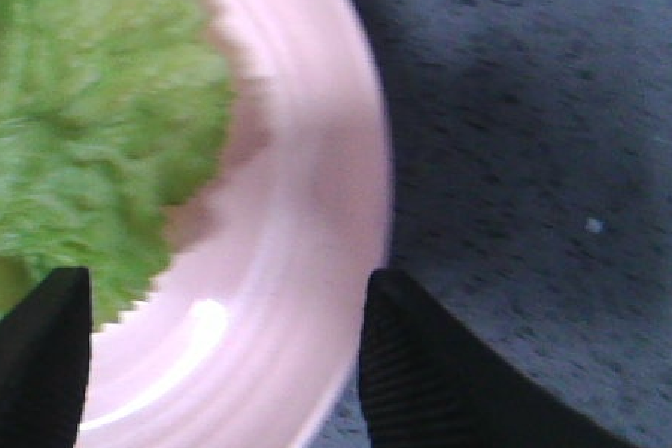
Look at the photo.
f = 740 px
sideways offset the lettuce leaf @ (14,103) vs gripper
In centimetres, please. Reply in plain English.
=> The horizontal offset in the image from the tool tip to the lettuce leaf @ (14,103) is 5.5 centimetres to the left.
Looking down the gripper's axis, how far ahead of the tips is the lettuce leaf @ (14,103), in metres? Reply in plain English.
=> Measured along the approach axis, the fingertips are short of the lettuce leaf @ (14,103) by 0.081 metres.
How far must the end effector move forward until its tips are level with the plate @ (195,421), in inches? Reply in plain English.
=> Ignoring sideways offset, the plate @ (195,421) is ahead of the fingertips along the approach axis by 2.1 inches.
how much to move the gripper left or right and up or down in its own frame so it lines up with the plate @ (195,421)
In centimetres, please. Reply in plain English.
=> To center the plate @ (195,421) on the tool axis, the gripper moves 0.8 centimetres to the left and 6.8 centimetres down.
